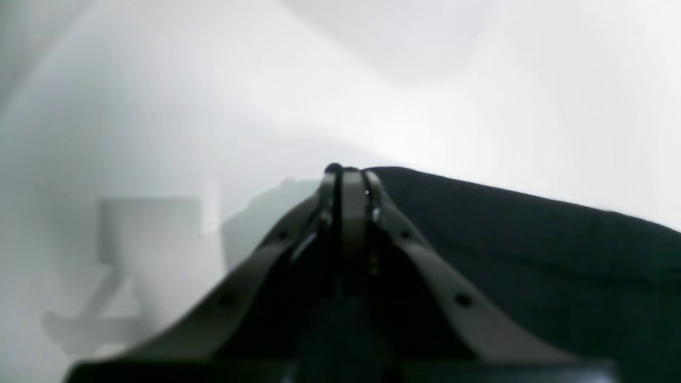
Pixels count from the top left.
<question>Tell me the distance between the shirt at <532, 250> and the surface at <622, 139>.
[1] 6.5 cm [2] 11.1 cm</question>
<answer>2</answer>
<question>What's the depth to the shirt at <532, 250>?
[1] 8.9 cm [2] 4.6 cm [3] 16.9 cm</question>
<answer>3</answer>
<question>Out of the surface at <293, 151> and the surface at <622, 139>, which one is the farther away?
[1] the surface at <293, 151> [2] the surface at <622, 139></question>
<answer>2</answer>
<question>6 cm — is the surface at <61, 302> closer than that to the camera?
[1] Yes [2] No</question>
<answer>2</answer>
<question>What's the camera depth reading for the surface at <192, 59>?
[1] 25.2 cm [2] 15.2 cm</question>
<answer>2</answer>
<question>What is the direct line distance between the surface at <508, 144> and the surface at <192, 59>?
[1] 19.2 cm [2] 10.0 cm [3] 5.2 cm</question>
<answer>1</answer>
<question>Less than 40 cm between the lens and the surface at <508, 144>?
[1] Yes [2] No</question>
<answer>1</answer>
<question>Depth estimate for the surface at <194, 89>, please.
[1] 70.7 cm [2] 15.4 cm [3] 151.6 cm [4] 33.0 cm</question>
<answer>2</answer>
